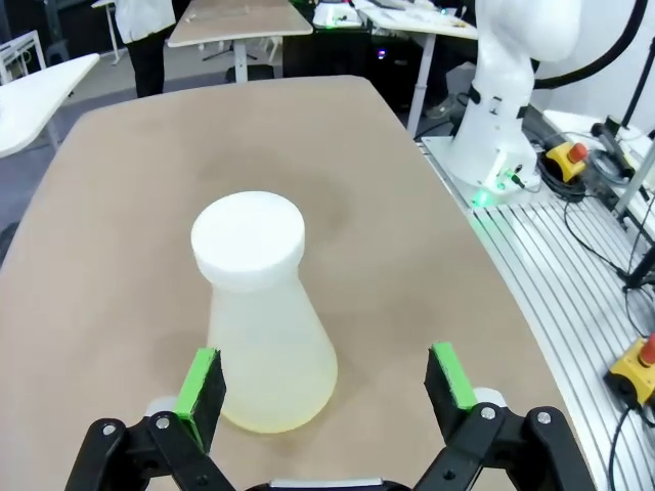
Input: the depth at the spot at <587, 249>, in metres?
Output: 0.602 m
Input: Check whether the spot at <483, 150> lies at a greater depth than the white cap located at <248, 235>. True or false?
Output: True
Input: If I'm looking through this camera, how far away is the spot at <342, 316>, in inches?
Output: 13.1 in
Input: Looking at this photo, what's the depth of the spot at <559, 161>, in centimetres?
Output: 70.2 cm
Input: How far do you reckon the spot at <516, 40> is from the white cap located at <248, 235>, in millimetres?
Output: 552 mm
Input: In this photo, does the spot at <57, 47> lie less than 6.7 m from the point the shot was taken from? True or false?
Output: True
